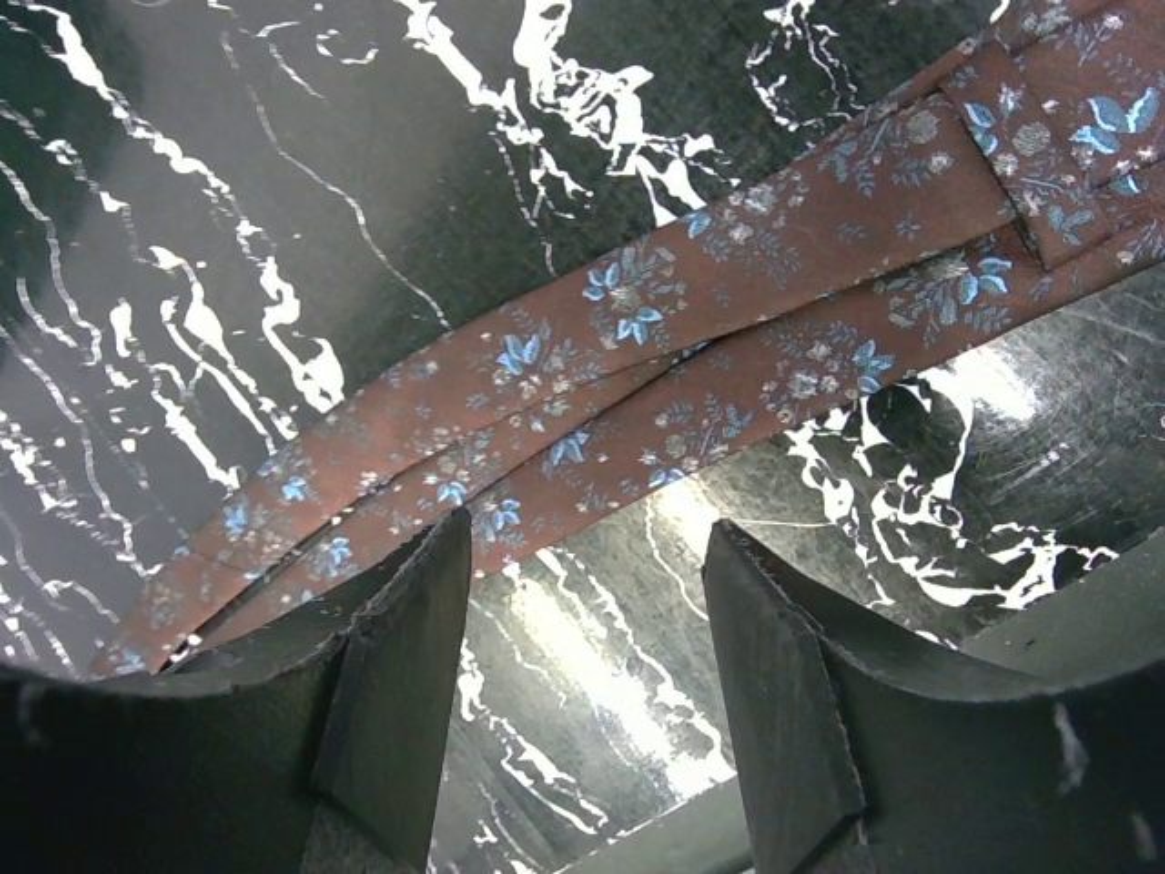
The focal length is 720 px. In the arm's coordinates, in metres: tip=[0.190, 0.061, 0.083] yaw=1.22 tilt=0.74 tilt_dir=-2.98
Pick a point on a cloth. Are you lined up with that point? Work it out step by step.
Cloth: at (985, 199)
Spot straight below the gripper: (674, 462)
Error right in the picture ≈ 0.073 m
Error up in the picture ≈ 0.068 m
Picture right, in the arm's axes = (cos(yaw), sin(yaw)) = (cos(1.22), sin(1.22)) = (0.344, 0.939)
Picture up, in the arm's axes = (-sin(yaw), cos(yaw)) = (-0.939, 0.344)
Move = error right × picture right + error up × picture up = 0.073 × (0.344, 0.939) + 0.068 × (-0.939, 0.344) = (-0.039, 0.092) m
Goal = tip + move = (0.190, 0.061) + (-0.039, 0.092) = (0.151, 0.153) m
Length of the move = √((-0.039)² + 0.092²) = 0.100 m
Lined up (within 0.02 m)? 0.100 ≥ 0.02, so no
